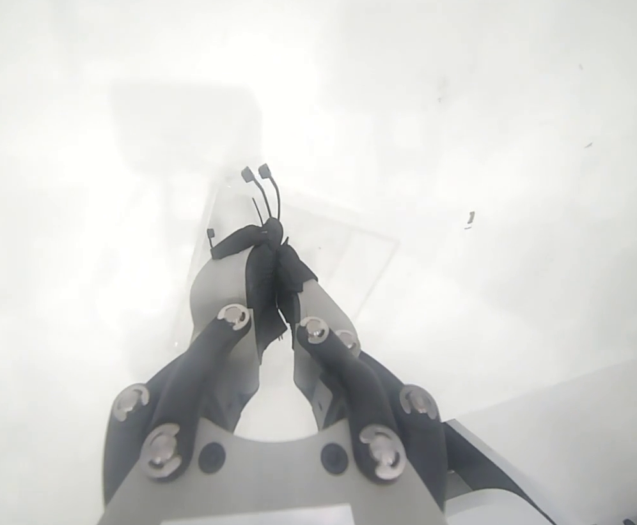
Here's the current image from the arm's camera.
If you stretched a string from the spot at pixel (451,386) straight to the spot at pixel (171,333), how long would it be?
0.247 m
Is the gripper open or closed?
The gripper looks closed or nearly closed, with its fingertips together.
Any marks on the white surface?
Yes, there are a few small dark specks on the right side of it.
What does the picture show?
A grey and black robot gripper with black-wrapped fingertips is seen over a bright white surface, with a faint transparent rectangular item beneath it.
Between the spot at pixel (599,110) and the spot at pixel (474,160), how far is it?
0.075 m
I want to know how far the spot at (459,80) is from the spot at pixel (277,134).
0.100 m
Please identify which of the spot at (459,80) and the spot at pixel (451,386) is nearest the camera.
The spot at (459,80)
